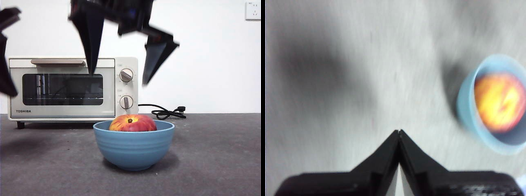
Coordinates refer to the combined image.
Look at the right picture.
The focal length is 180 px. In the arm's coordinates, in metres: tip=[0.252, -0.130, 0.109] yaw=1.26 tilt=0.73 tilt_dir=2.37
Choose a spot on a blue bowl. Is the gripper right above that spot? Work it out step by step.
Blue bowl: at (466, 102)
Where the gripper would land: (367, 142)
Offset right in the image ≈ 0.112 m
Offset up in the image ≈ 0.047 m
Image right, in the arm's axes = (cos(yaw), sin(yaw)) = (cos(1.26), sin(1.26)) = (0.306, 0.952)
Image up, in the arm's axes = (-sin(yaw), cos(yaw)) = (-0.952, 0.306)
Move = offset right × image right + offset up × image up = 0.112 × (0.306, 0.952) + 0.047 × (-0.952, 0.306) = (-0.010, 0.121) m
Target = tip + move = (0.252, -0.130) + (-0.010, 0.121) = (0.242, -0.009) m
Distance to move = √((-0.010)² + 0.121²) = 0.121 m
Lined up (within 0.02 m)? 0.121 ≥ 0.02, so no
